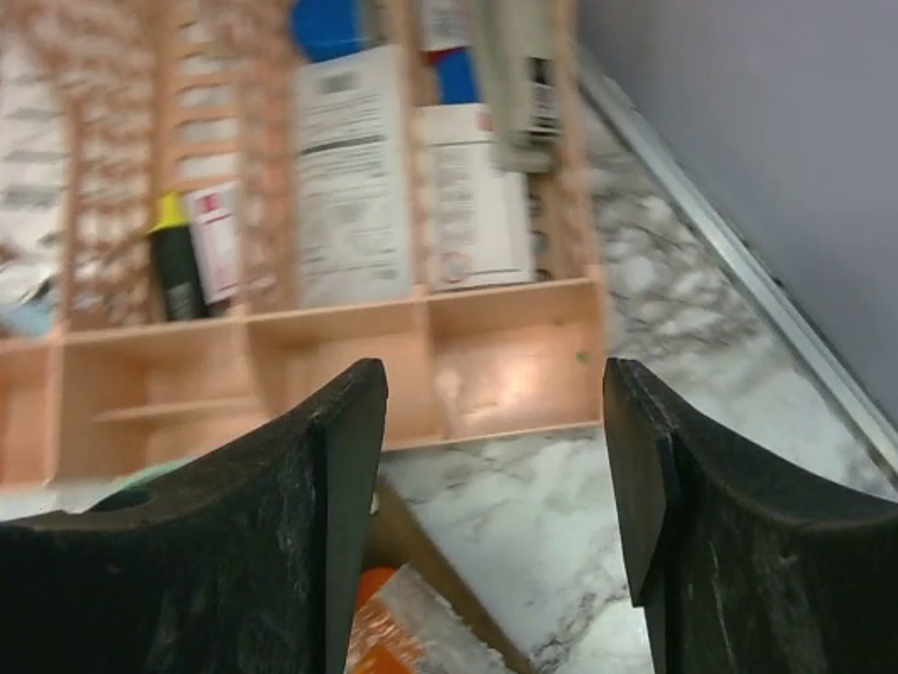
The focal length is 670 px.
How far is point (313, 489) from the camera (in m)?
0.092
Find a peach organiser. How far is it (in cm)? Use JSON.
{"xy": [220, 362], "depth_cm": 34.3}
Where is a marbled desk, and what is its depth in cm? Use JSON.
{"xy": [537, 559], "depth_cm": 35.3}
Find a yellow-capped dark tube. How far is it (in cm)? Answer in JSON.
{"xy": [176, 254], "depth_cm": 36.8}
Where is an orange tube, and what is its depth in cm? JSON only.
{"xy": [384, 651], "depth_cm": 25.6}
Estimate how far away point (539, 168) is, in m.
0.368
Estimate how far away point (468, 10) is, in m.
0.403
